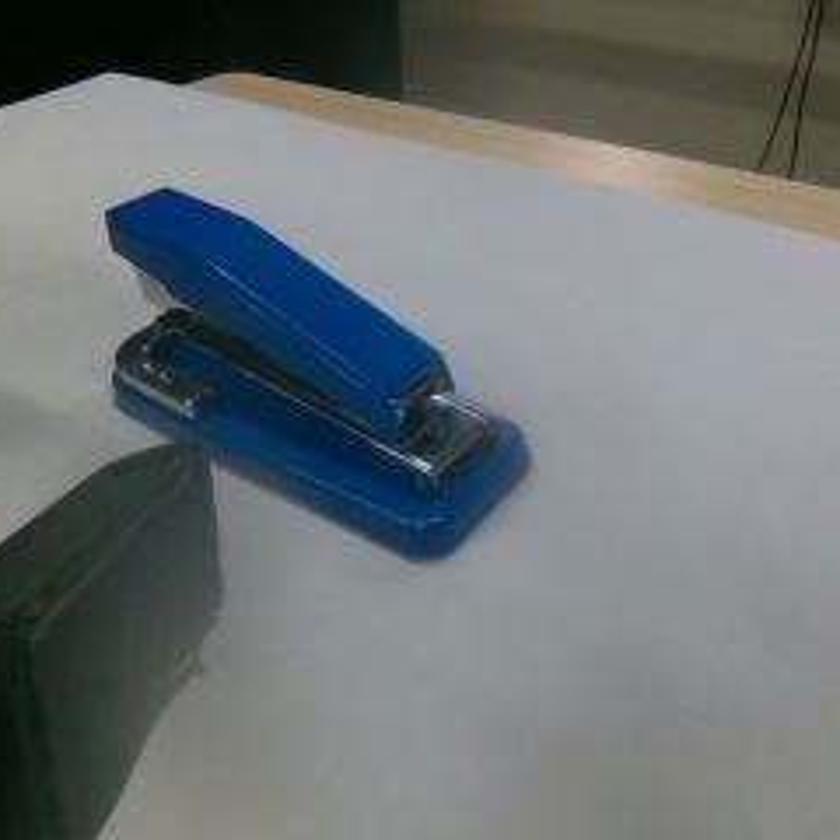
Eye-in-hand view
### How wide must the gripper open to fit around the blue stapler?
5.8 cm

